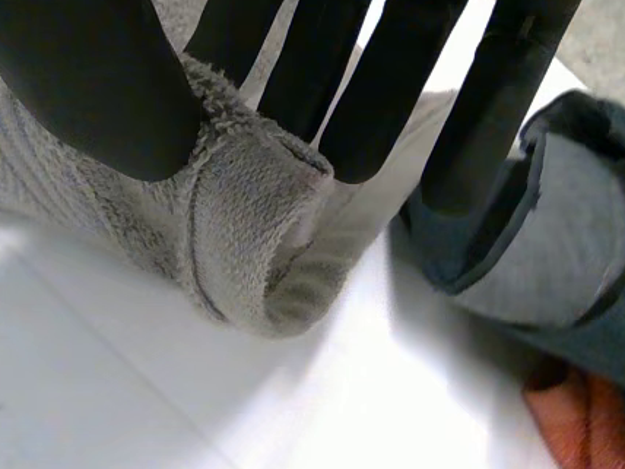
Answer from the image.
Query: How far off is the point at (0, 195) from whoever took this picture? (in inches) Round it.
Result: 6 inches
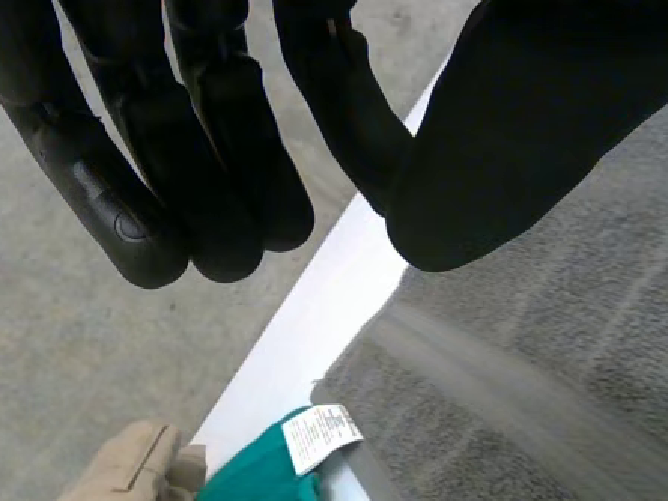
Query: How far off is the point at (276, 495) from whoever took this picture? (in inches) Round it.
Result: 13 inches
